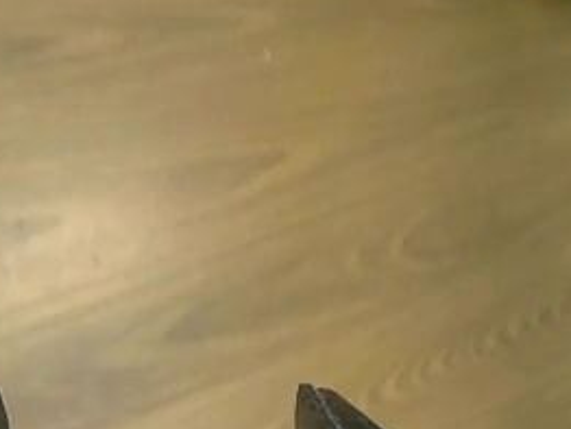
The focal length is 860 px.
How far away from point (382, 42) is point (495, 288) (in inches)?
6.30

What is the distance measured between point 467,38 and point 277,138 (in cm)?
17.2

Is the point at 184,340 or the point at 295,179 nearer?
the point at 184,340

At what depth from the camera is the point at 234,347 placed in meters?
0.41

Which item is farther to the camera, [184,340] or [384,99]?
[384,99]

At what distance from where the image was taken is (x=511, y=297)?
534 millimetres

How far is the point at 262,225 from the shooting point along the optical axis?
1.423ft

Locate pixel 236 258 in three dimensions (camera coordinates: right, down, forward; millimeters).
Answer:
(-25, 22, 420)

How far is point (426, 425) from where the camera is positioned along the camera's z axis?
1.547 feet

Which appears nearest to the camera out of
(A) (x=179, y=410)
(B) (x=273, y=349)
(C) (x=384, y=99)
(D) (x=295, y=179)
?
(A) (x=179, y=410)

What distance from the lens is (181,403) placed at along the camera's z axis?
0.38 metres

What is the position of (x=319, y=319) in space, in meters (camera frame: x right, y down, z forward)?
(0.017, 0.054, 0.442)

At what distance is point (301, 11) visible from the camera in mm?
481

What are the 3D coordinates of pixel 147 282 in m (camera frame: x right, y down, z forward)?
(-0.064, 0.031, 0.388)

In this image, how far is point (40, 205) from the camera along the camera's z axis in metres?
0.36

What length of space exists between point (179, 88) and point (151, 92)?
0.02 meters

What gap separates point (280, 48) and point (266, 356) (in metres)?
0.16

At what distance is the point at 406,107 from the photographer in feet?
1.69

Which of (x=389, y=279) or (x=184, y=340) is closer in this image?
(x=184, y=340)

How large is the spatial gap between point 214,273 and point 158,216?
0.129 feet

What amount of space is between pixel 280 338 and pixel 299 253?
0.05 m

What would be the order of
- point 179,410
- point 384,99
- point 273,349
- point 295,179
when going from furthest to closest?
point 384,99 > point 295,179 > point 273,349 > point 179,410

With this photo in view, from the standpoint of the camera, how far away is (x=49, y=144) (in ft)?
1.23
